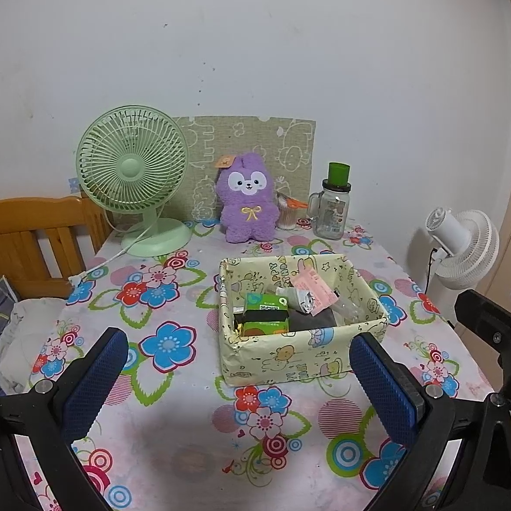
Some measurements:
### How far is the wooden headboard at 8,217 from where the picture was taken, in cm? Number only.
62.3

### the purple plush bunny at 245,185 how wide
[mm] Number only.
121

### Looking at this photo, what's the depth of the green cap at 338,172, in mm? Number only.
573

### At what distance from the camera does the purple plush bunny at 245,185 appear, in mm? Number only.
609

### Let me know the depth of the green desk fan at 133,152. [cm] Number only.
42.4

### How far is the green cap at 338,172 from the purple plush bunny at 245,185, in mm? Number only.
224

